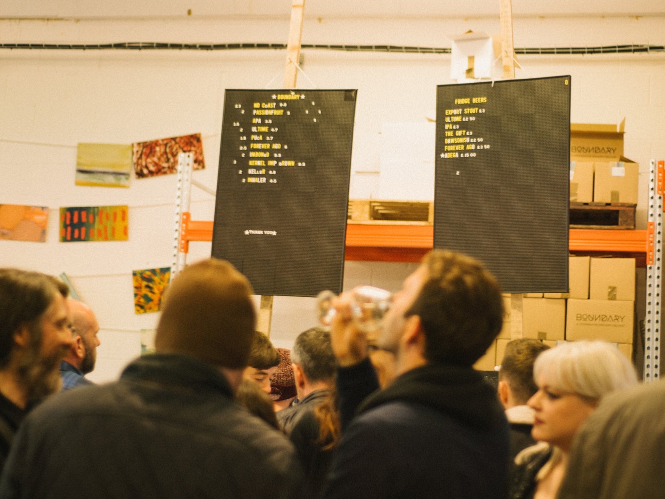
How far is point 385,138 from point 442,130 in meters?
1.26

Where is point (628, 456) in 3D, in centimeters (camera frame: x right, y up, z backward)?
(56, -39, -147)

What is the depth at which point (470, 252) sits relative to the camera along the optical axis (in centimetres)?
415

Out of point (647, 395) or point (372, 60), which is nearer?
point (647, 395)

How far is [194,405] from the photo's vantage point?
1.50 meters

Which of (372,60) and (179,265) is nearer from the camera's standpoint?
(179,265)

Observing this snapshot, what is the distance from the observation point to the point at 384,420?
1608 millimetres

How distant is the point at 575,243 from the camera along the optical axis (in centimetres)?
495

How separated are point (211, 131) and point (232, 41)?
76cm

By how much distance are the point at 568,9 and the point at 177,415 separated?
5.30 metres

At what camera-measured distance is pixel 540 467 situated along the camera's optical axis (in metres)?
2.17

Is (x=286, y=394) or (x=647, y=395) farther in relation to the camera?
(x=286, y=394)

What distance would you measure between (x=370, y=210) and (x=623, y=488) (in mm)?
3804

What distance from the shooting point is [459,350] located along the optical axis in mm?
1721

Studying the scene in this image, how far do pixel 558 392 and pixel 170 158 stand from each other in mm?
4816

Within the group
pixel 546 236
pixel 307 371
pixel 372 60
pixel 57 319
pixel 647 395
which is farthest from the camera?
pixel 372 60

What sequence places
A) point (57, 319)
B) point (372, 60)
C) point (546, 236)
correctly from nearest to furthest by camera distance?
point (57, 319), point (546, 236), point (372, 60)

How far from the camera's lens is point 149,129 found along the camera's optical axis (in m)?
6.51

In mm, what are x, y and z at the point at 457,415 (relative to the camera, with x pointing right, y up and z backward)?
(266, -352, -1671)

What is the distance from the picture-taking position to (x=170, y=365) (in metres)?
1.53

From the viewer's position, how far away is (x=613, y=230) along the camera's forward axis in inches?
194

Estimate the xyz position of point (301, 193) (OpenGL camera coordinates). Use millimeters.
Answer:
(-177, 323, -4523)

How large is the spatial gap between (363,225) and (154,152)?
225cm
